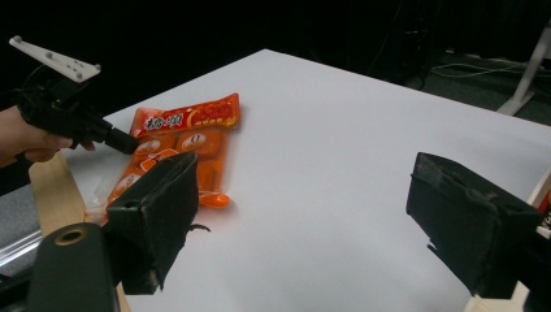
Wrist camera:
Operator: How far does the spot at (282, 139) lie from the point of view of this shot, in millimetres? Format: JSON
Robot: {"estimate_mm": 416}
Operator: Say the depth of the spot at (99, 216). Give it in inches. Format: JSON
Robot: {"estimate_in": 13.1}
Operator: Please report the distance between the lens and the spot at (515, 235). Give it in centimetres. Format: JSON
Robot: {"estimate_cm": 6.2}
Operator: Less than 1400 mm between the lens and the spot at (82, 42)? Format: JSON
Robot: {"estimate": true}
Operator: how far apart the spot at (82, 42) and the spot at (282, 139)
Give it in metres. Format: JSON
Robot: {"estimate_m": 0.920}
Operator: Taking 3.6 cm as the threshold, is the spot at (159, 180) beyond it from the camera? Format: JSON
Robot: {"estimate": true}
